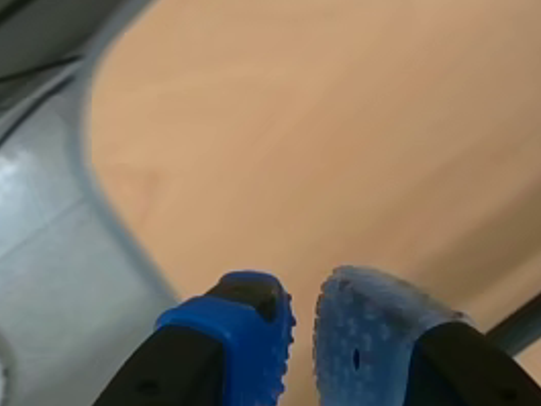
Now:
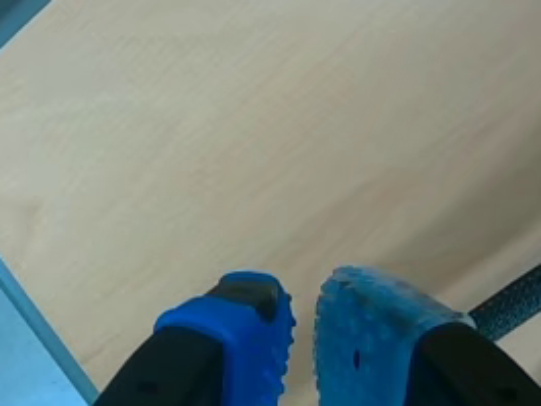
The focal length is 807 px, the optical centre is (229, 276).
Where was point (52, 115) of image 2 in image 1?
[174, 89]
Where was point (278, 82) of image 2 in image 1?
[388, 52]
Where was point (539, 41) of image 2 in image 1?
out of view
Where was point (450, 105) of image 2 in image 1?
out of view
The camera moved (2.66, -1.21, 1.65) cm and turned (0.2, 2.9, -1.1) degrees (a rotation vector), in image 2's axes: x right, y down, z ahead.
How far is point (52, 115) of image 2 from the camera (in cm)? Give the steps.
Same point in image 1: (174, 89)
Lens distortion: small
Without the rotation = (174, 89) rotated by (-0.2, -2.9, 1.1) degrees = (136, 90)
Parallax in x = 136 - 52 = 84 px
Pixels from centre = 136 - 229 = -93 px
Depth = (focal length * move right - pixels from centre * move ahead) / parallax = (807 * 2.66 - (-93) * 1.65) / 84 = (2146.62 - (-153.45)) / 84 = 2300.07 / 84 = 27.4 cm
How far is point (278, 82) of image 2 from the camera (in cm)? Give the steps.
Same point in image 1: (388, 52)
Lens distortion: small
Without the rotation = (388, 52) rotated by (-0.2, -2.9, 1.1) degrees = (350, 60)
Parallax in x = 350 - 278 = 72 px
Pixels from centre = 350 - 229 = 121 px
Depth = (focal length * move right - pixels from centre * move ahead) / parallax = (807 * 2.66 - 121 * 1.65) / 72 = (2146.62 - 199.65) / 72 = 1946.97 / 72 = 27.0 cm
